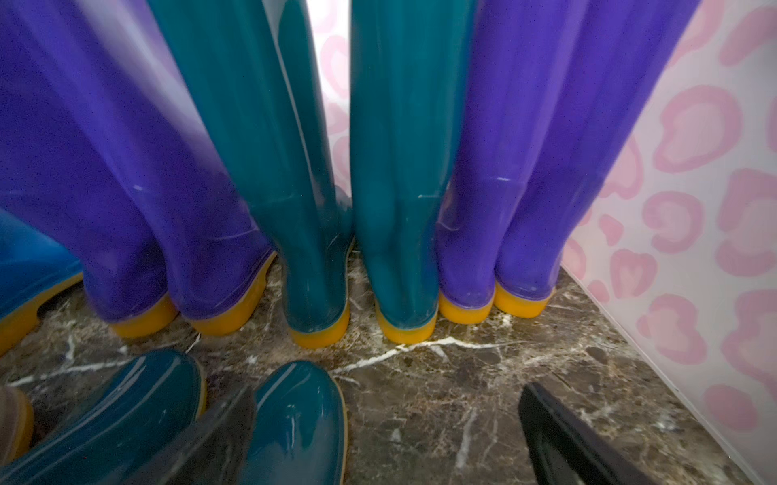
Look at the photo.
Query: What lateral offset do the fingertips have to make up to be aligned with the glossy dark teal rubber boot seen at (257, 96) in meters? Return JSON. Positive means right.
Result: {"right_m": -0.056}
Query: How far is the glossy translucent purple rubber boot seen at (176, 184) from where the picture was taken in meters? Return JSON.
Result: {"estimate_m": 0.182}
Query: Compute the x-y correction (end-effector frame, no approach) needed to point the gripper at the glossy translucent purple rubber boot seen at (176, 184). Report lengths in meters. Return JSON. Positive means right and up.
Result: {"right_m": -0.142, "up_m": 0.040}
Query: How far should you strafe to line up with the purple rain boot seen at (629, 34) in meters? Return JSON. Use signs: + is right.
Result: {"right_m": 0.120}
